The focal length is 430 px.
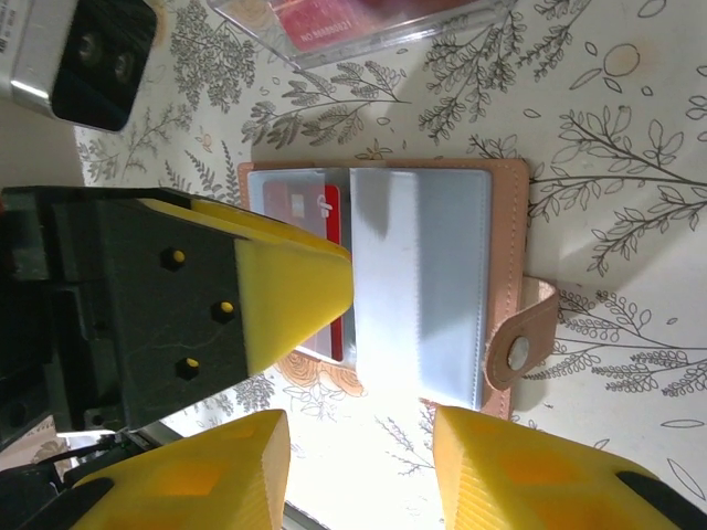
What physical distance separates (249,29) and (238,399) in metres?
0.234

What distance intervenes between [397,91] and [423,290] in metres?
0.081

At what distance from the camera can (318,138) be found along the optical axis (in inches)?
8.11

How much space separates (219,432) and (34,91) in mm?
100

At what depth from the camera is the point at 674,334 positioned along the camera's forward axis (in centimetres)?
13.0

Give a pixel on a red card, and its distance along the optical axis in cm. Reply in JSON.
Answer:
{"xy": [313, 212], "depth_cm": 20.3}

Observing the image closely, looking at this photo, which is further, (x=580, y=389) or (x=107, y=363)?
(x=580, y=389)

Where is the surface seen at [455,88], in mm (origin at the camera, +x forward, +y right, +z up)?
(158, 36, 65)

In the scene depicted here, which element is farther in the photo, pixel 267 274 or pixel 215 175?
pixel 215 175

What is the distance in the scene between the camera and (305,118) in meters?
0.209

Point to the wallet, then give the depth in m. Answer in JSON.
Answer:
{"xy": [420, 276], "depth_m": 0.172}

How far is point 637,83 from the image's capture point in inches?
4.84

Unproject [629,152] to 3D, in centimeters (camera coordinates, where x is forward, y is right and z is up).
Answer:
(12.8, 8.2, 3.3)

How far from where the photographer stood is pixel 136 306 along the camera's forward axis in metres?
0.104

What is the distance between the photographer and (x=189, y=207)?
0.505 ft

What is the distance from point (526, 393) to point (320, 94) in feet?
0.512

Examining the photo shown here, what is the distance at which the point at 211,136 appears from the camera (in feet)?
0.858

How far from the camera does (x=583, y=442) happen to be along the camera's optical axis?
15.4 centimetres

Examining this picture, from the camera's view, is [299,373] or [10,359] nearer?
[10,359]
